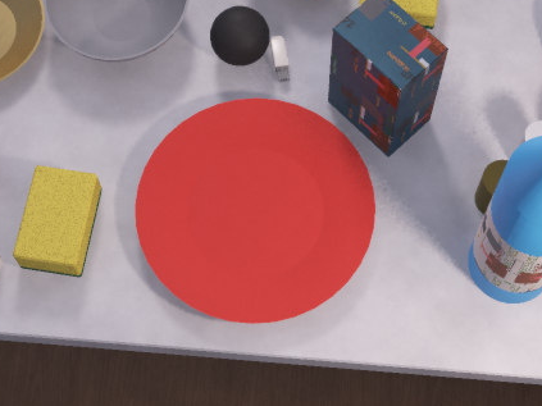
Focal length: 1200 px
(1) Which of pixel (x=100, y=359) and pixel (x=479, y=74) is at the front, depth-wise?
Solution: pixel (x=479, y=74)
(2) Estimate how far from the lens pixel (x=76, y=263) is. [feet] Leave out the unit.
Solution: 4.0
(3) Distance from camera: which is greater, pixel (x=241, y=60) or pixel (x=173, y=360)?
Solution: pixel (x=173, y=360)
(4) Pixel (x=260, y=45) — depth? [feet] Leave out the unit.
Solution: 4.3
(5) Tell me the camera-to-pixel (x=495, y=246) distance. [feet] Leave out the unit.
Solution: 3.7
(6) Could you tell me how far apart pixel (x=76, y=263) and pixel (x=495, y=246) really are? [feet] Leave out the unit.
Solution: 1.4
